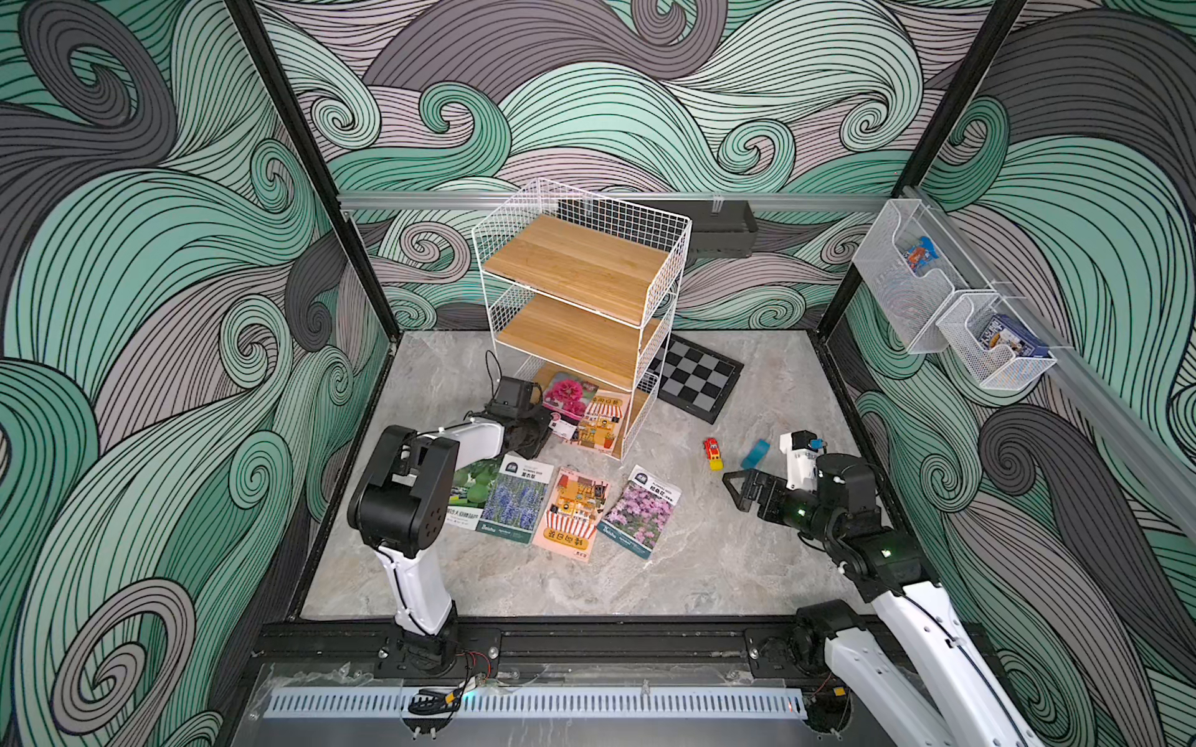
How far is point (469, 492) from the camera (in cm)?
93.8
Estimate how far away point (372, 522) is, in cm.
51.0
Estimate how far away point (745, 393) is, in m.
1.108
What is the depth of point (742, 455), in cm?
99.2
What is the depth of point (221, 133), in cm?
69.8
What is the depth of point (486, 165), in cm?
93.8
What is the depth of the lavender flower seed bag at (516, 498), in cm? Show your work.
Opposite edges: (488, 491), (544, 506)
Physical size: about 12.2 cm
Size in the image = sqrt((544 - 488)^2 + (506 - 491)^2) = 58 px
Focal length: about 450 px
Depth = focal length * physical size / size in the image = 450 * 12.2 / 58 = 94.7 cm
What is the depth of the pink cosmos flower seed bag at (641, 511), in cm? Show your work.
Opposite edges: (614, 497), (668, 525)
Physical size: about 11.8 cm
Size in the image = sqrt((668 - 614)^2 + (525 - 497)^2) = 61 px
Depth = focal length * physical size / size in the image = 450 * 11.8 / 61 = 87.0 cm
